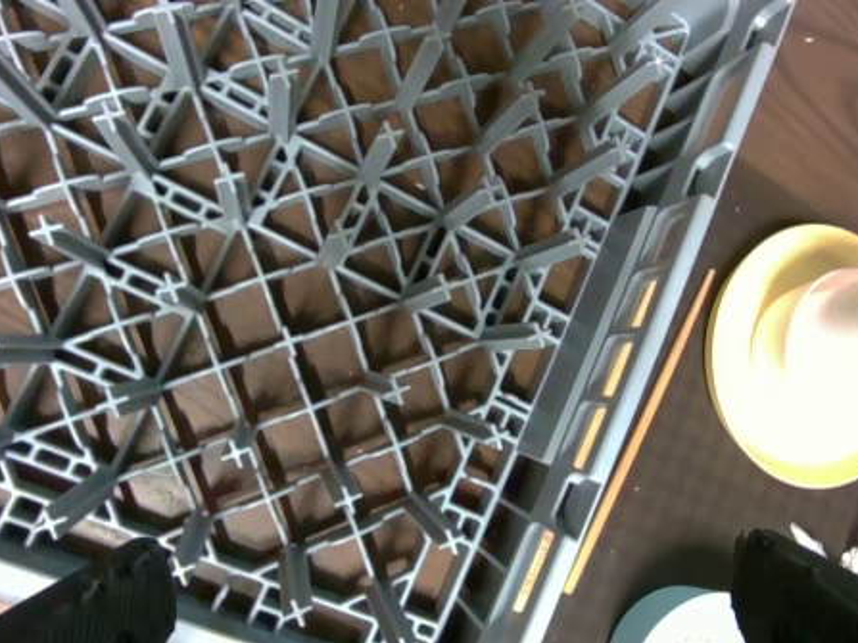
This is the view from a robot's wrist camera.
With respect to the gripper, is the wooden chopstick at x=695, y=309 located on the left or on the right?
Right.
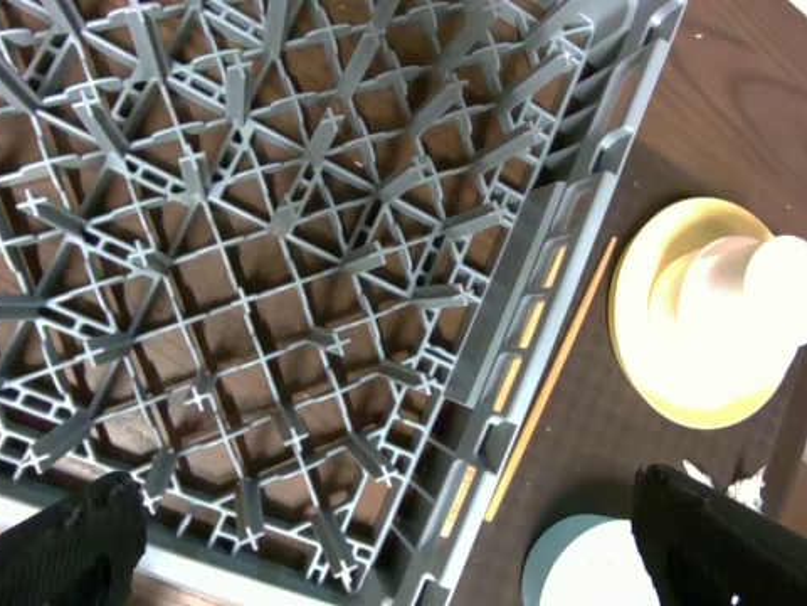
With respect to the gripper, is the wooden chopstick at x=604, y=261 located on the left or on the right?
Right.
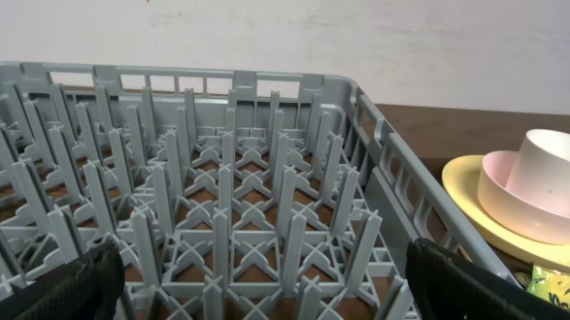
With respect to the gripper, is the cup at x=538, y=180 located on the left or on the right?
Right.
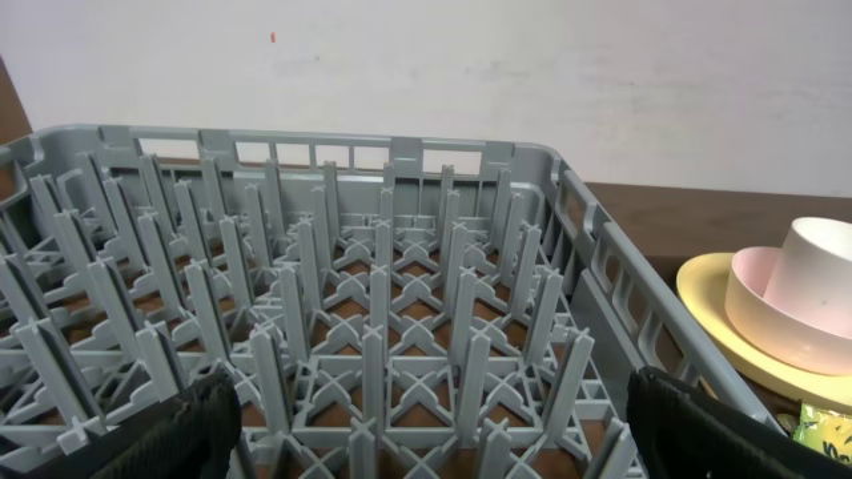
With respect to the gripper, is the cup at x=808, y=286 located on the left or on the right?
Right.
